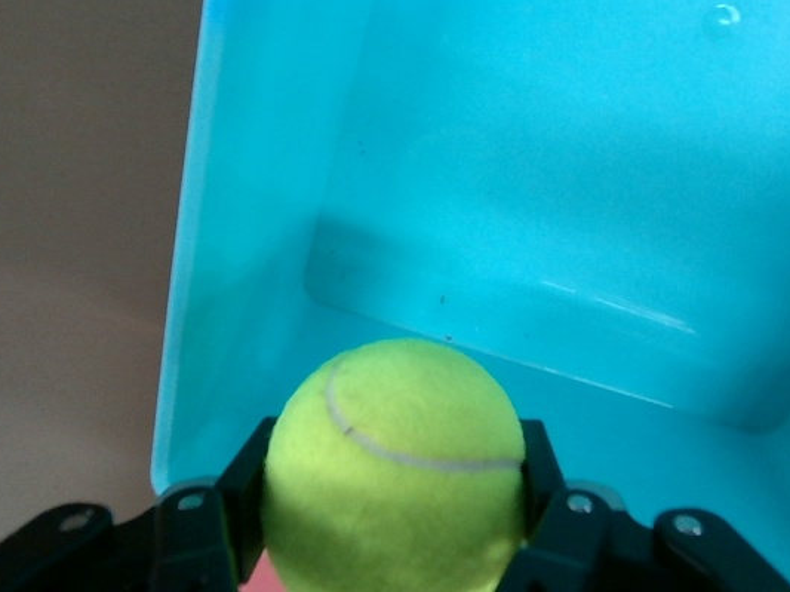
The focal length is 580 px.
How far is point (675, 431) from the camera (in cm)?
25.1
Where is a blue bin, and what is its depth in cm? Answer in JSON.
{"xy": [569, 131], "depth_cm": 21.1}
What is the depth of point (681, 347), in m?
0.249
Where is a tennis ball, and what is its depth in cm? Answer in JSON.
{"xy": [392, 494], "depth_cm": 11.1}
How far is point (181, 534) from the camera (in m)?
0.104
